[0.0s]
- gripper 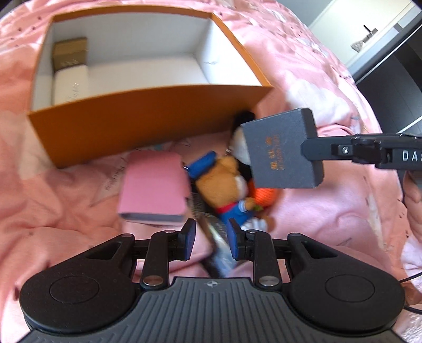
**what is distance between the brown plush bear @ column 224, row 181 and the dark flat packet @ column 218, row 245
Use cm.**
Approximately 7.2 cm.

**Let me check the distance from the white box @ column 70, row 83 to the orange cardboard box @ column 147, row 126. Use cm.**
Approximately 15.8 cm.

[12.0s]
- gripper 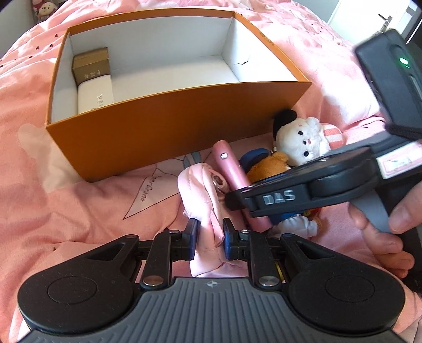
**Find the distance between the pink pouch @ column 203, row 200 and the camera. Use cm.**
Approximately 15.1 cm.

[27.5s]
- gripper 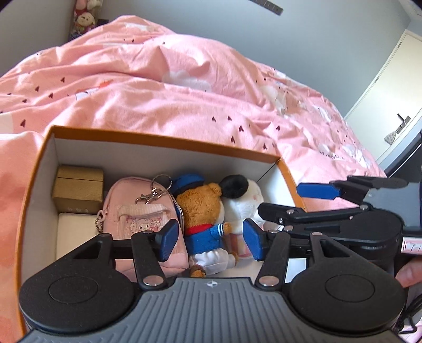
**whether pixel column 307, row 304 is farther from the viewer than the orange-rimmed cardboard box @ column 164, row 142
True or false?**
False.

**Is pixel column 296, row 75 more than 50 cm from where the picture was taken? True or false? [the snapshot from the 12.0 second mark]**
False.

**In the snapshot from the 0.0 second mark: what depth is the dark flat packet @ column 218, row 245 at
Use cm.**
Approximately 20.6 cm.

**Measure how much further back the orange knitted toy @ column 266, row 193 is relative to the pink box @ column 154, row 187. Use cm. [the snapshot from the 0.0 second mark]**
Approximately 4.1 cm.

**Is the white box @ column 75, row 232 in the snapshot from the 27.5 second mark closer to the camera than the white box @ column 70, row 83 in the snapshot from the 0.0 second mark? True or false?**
True.

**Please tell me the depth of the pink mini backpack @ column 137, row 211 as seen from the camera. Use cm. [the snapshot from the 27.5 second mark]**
Approximately 19.2 cm.

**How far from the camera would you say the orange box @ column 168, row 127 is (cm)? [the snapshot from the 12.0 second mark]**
Approximately 18.8 cm.

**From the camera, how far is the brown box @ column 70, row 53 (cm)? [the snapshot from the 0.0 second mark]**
Approximately 19.4 cm.

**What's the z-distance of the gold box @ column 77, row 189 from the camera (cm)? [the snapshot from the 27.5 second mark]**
Approximately 17.4 cm.

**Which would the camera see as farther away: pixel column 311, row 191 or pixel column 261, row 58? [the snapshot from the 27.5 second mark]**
Pixel column 261, row 58.

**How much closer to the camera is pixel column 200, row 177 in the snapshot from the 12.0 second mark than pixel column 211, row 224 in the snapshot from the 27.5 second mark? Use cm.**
4.7 cm.

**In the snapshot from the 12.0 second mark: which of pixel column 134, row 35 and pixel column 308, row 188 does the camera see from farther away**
Pixel column 134, row 35.

